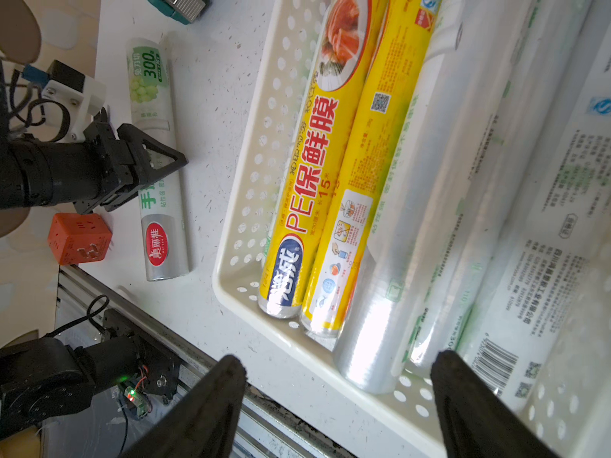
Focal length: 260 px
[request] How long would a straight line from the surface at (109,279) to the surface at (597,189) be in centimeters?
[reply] 62.8
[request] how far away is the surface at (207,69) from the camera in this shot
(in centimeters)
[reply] 34.9
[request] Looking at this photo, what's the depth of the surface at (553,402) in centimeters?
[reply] 13.2
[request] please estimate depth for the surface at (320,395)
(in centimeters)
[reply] 27.7
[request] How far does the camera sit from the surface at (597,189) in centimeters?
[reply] 12.5
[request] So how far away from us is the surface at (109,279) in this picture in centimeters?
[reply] 48.9
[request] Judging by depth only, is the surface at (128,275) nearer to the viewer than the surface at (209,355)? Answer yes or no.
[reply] No.
